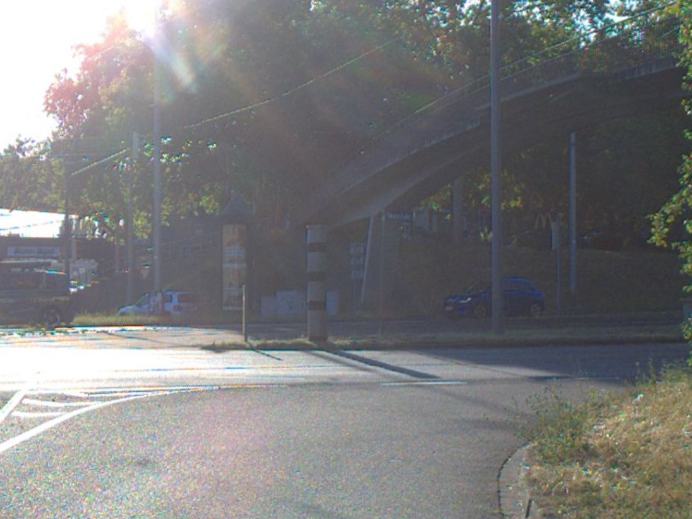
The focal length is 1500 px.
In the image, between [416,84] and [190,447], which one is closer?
[190,447]

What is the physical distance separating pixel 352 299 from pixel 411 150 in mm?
16061

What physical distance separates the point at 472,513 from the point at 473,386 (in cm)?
1177

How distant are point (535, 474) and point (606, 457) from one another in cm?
67

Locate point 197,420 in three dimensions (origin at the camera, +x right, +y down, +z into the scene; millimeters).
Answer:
(-1614, 1670, 16199)

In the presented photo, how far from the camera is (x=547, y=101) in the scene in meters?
45.0

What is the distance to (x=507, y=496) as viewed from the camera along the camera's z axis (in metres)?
11.2

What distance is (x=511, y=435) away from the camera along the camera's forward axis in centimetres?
1557

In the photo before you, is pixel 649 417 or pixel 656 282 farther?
pixel 656 282

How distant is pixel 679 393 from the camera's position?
671 inches

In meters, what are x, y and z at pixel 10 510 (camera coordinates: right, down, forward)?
(-2.20, 1.58, 9.69)

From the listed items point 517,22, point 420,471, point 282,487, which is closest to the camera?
point 282,487

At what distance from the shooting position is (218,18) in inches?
3087

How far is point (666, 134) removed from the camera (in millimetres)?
78424

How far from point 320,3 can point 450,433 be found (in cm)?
6435

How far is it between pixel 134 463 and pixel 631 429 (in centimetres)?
456

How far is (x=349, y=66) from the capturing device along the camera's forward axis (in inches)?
3010

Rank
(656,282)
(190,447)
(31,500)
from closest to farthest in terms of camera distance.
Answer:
1. (31,500)
2. (190,447)
3. (656,282)

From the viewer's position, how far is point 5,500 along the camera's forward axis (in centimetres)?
1012

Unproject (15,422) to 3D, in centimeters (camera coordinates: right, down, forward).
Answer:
(-357, 168, 1589)

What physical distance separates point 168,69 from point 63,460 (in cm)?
6648

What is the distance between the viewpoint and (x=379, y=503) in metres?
10.6

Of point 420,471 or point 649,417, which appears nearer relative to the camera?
point 420,471
